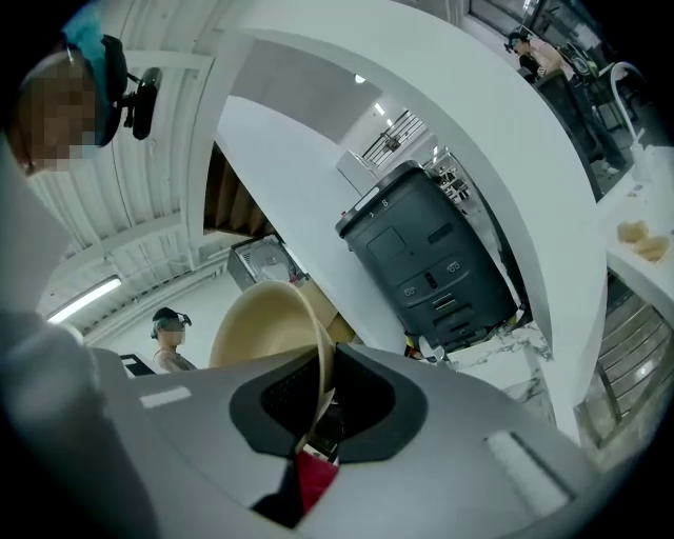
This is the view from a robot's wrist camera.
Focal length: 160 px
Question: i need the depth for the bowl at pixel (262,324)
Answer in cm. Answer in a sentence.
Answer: The distance between the lens and the bowl at pixel (262,324) is 12.9 cm.

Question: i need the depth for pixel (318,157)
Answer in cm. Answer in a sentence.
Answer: The distance between the lens and pixel (318,157) is 170.2 cm.

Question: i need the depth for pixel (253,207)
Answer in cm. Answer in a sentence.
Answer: The distance between the lens and pixel (253,207) is 203.1 cm.

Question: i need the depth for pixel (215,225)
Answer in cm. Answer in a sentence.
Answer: The distance between the lens and pixel (215,225) is 191.6 cm.

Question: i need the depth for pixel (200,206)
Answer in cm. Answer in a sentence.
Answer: The distance between the lens and pixel (200,206) is 140.9 cm.

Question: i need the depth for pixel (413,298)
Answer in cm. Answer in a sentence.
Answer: The distance between the lens and pixel (413,298) is 72.9 cm.

